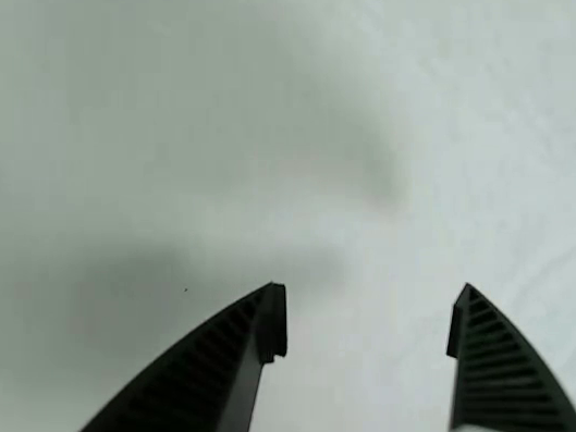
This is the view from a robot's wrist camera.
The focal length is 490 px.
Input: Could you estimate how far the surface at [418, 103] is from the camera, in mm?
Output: roughly 152 mm
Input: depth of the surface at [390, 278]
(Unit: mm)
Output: roughly 158 mm
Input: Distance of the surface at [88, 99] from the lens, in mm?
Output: roughly 164 mm
